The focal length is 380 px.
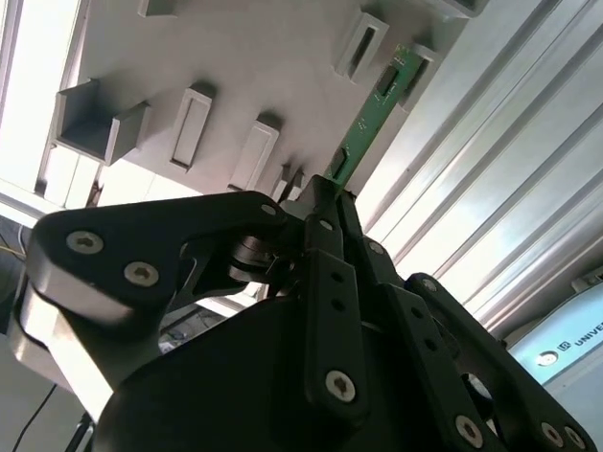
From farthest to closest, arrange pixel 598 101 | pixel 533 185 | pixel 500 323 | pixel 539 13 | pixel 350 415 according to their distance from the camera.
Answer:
pixel 500 323 > pixel 533 185 > pixel 598 101 > pixel 539 13 > pixel 350 415

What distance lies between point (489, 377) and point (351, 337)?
4.7cm

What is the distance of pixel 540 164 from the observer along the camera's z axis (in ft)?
0.886

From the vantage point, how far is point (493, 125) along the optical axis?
0.258 m

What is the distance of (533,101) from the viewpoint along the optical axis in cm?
24.8

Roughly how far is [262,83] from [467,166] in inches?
6.16

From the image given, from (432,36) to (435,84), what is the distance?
1.21 inches

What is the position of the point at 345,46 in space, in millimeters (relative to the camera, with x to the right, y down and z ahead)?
(27, -110, 231)

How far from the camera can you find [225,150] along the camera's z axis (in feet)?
0.878

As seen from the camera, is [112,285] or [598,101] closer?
[112,285]

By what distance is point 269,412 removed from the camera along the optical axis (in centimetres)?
6.4

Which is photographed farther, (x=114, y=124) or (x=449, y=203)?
(x=449, y=203)

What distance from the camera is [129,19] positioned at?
22.8cm

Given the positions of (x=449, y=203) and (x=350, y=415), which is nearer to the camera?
(x=350, y=415)

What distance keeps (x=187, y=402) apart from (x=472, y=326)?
85mm

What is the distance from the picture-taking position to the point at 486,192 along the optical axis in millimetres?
283

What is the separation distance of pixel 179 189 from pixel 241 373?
0.248m

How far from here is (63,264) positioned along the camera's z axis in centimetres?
6.8

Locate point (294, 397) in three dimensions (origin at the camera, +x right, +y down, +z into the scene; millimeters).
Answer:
(-1, 30, 65)

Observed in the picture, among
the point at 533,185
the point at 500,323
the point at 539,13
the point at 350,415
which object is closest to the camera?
the point at 350,415

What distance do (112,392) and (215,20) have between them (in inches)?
8.81

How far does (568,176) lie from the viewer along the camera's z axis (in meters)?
0.273

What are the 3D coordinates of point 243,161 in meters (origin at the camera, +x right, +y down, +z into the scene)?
(-0.041, -0.045, 0.264)
